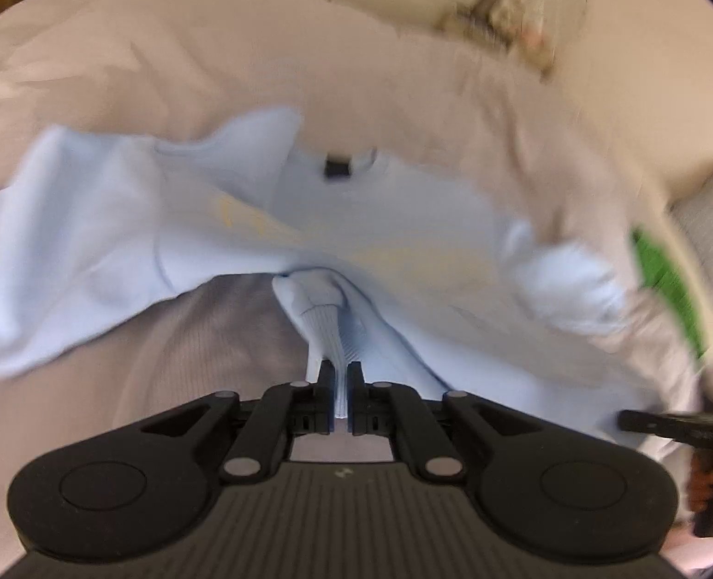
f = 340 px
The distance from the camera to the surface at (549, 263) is 49.0 cm.
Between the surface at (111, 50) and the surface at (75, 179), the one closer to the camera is the surface at (75, 179).
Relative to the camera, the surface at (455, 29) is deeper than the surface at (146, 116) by 128.2 cm.
